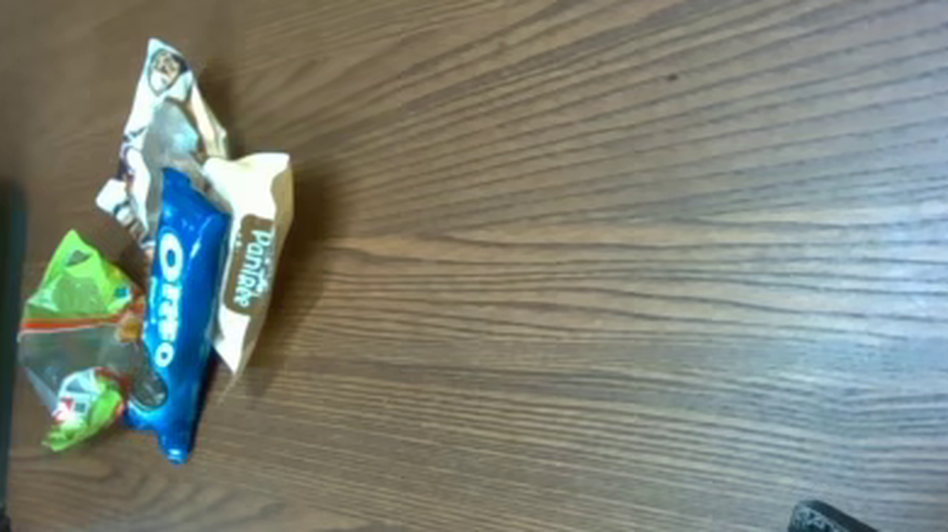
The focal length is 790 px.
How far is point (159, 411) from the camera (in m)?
0.522
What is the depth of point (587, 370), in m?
0.380
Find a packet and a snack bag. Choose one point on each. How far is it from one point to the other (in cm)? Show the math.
Packet: pixel (251, 178), depth ≈ 46.7 cm
Snack bag: pixel (79, 331), depth ≈ 56.9 cm
Offset across the image ≈ 17.5 cm
Depth offset = 56.9 − 46.7 = 10.2 cm
Straight-line distance = √(offset across the image² + depth offset²) = √(17.5² + 10.2²) = 20.3 cm
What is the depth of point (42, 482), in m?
0.664
